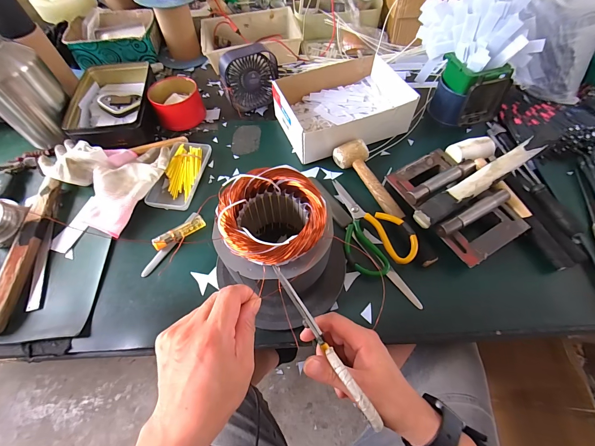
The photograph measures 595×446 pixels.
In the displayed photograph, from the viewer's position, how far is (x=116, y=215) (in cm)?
47.0

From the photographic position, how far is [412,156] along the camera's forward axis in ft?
1.830

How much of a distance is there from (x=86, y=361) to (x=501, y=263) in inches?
54.98

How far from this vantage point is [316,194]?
334 mm

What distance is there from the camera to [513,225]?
43.8cm

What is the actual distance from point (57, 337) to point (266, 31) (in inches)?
33.37

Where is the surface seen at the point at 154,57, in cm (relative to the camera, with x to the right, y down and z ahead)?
(-38.0, -43.9, 74.4)

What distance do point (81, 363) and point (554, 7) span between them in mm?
1703

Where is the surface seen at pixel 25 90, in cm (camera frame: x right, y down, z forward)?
(-50.8, -24.8, 52.2)

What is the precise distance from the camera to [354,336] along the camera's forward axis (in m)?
0.298

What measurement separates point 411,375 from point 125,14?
3.707 feet

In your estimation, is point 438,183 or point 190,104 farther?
point 190,104

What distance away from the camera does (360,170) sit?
50.8 centimetres

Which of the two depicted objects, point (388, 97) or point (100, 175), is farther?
point (388, 97)

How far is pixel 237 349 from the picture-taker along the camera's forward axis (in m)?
0.248

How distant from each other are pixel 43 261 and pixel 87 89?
0.406 meters

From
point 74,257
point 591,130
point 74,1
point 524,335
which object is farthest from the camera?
point 74,1

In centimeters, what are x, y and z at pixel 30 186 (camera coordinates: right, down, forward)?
(-52.9, -7.2, 55.5)

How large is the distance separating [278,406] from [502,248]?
91.1cm

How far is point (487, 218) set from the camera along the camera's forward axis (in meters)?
0.459

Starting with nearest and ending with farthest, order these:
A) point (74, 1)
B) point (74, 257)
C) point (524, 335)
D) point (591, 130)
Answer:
1. point (524, 335)
2. point (74, 257)
3. point (591, 130)
4. point (74, 1)

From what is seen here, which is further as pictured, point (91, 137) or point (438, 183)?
point (91, 137)

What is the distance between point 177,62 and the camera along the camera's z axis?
76.9 centimetres
